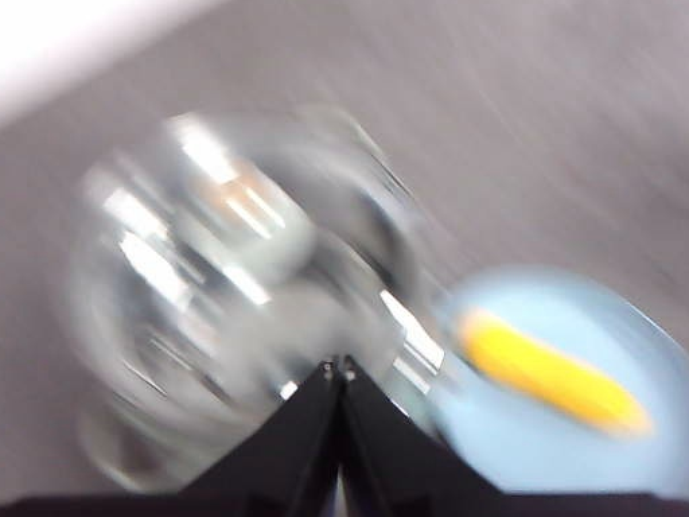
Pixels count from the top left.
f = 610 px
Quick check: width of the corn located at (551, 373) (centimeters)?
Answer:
I'd put it at 4.3cm.
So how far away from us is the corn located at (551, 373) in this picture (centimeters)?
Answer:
Close to 46.3cm.
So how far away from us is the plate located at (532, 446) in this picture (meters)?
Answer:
Depth: 0.453m.
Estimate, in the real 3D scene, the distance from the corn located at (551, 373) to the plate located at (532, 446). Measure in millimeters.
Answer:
About 55mm, straight-line.
